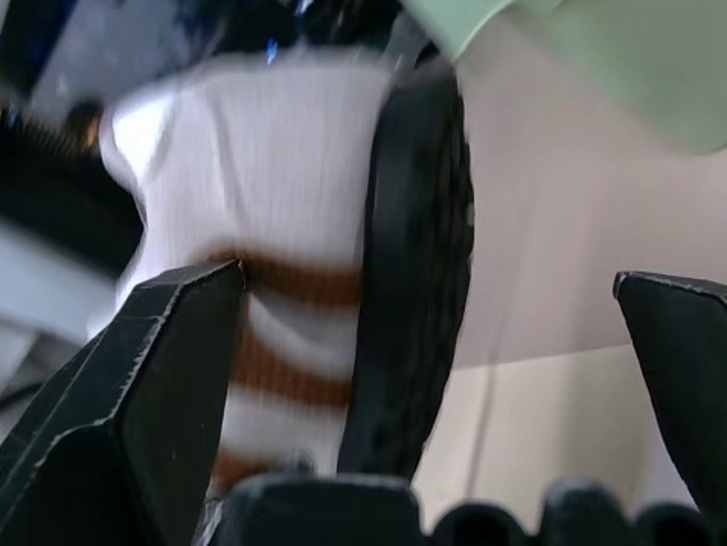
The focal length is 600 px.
depth of the surface at (686, 456)
[centimetres] Digits only.
8.3
Estimate the camera's range to the surface at (701, 331). [centimetres] Digits only.
7.8
Report the depth value at the surface at (514, 461). [centimetres] Digits only.
29.3
Is the distance from the camera to the surface at (171, 301) greater than the distance to the surface at (290, 214)?
nope
